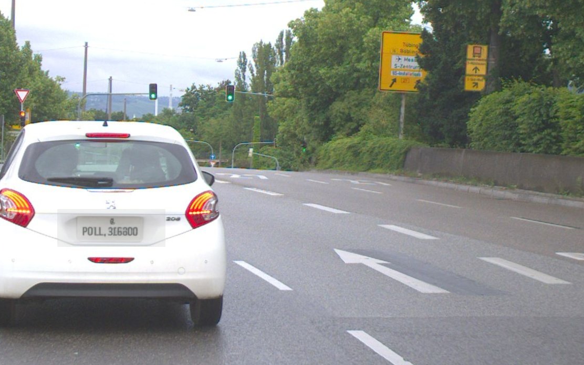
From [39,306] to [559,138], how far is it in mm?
32039

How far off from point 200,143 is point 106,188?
126 cm

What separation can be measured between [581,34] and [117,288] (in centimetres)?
3749

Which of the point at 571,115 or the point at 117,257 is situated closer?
the point at 117,257

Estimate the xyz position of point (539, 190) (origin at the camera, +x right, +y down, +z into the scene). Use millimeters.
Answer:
(5670, 194, 41540)

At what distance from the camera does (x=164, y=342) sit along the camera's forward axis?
40.2 feet

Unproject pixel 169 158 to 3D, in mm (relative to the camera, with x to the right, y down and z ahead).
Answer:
(-821, -160, 12049)

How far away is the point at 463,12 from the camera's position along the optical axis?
48810mm

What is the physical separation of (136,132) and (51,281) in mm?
1770

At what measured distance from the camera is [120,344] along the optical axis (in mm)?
12013

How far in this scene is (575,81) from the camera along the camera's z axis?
165 feet

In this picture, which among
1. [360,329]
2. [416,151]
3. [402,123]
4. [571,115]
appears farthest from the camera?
[402,123]

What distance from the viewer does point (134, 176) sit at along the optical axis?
39.2ft

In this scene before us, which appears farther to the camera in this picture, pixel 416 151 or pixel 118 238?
pixel 416 151

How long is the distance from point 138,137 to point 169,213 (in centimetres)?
80

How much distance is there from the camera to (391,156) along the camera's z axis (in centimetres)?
5806

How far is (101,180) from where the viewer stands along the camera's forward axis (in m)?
11.8

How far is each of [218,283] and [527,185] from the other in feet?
104

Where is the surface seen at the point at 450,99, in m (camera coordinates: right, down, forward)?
(4.86, -2.54, 55.50)

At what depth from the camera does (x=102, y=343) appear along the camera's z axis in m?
12.3

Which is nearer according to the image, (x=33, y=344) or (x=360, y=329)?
(x=33, y=344)

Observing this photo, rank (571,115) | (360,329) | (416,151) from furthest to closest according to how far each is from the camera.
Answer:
(416,151)
(571,115)
(360,329)

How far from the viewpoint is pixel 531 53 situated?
54712 mm
